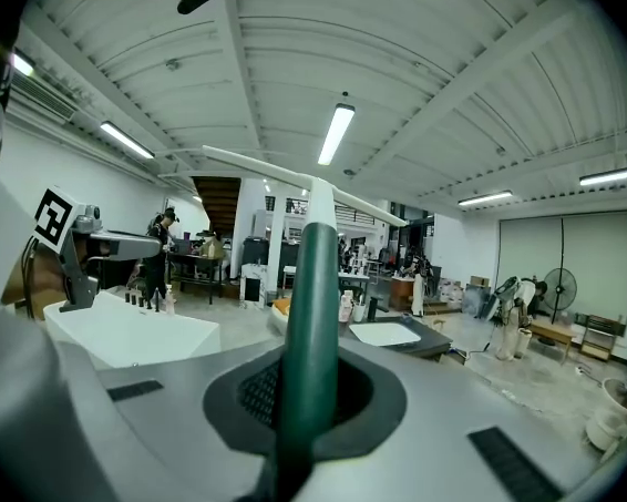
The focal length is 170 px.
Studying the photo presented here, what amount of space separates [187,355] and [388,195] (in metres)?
4.424

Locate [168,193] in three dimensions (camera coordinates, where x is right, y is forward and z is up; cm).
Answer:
(-443.3, 401.5, 177.9)

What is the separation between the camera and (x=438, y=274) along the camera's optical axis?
4608mm

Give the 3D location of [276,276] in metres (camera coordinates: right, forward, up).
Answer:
(-0.791, 3.497, -0.547)

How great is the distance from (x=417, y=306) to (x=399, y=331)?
9.692 feet

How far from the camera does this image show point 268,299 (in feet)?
10.846

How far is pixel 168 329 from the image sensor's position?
89.8 centimetres

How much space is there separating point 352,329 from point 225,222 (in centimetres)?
511.6

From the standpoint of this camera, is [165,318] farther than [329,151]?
No

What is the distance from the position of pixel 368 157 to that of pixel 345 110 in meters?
1.513

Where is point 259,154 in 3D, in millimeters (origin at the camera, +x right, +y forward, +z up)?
(-910, 2546, 1649)

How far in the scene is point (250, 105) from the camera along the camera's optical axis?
1.480 metres

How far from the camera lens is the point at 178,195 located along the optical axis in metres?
4.384

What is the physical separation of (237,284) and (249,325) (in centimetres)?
127.1

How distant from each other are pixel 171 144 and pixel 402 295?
5.766 m

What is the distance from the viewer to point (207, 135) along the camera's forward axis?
2.187m

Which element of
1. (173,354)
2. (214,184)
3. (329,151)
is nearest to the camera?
(173,354)

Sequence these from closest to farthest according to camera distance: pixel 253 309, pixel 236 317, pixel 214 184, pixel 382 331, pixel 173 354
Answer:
pixel 173 354 < pixel 382 331 < pixel 236 317 < pixel 253 309 < pixel 214 184

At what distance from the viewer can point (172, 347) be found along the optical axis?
0.743 meters

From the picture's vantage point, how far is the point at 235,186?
12.892ft

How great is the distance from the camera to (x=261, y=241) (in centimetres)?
362.4

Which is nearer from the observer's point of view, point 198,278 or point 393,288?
point 198,278

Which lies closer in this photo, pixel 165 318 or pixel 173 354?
pixel 173 354
